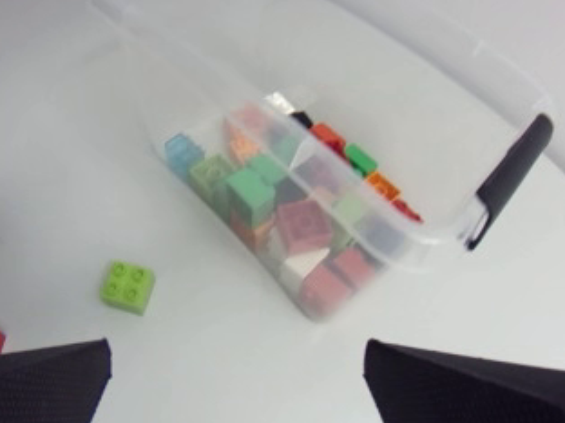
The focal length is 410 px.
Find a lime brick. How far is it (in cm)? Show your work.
Pixel: (129, 284)
Edges: (119, 310), (134, 263)
Size in the image = sqrt((134 - 119)^2 + (310 - 263)^2) = 49 px
Actual size ≈ 3.6 cm
Distance from the camera = focal length * actual size / size in the image = 410 * 3.6 / 49 = 30.1 cm
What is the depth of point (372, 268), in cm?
20.2
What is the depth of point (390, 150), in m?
0.33
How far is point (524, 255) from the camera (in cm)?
35.1
